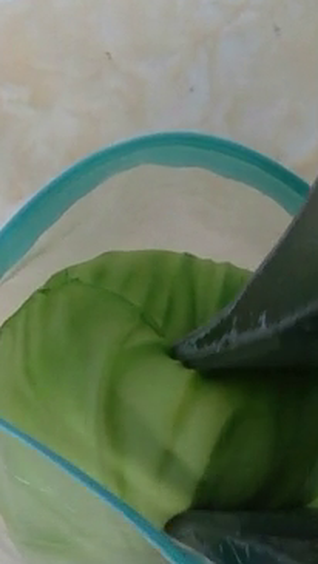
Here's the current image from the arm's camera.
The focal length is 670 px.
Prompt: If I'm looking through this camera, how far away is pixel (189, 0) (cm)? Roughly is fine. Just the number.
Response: 32

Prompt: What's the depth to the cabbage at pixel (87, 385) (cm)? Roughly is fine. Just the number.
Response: 13

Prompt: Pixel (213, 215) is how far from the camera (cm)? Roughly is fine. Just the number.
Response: 33

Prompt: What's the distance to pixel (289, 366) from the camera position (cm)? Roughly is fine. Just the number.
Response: 13

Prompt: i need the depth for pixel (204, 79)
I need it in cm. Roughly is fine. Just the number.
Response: 32

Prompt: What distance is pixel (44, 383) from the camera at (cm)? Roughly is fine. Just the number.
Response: 13

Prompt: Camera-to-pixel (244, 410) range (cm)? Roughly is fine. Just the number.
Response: 13

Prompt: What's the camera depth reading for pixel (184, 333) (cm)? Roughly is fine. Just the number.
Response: 14

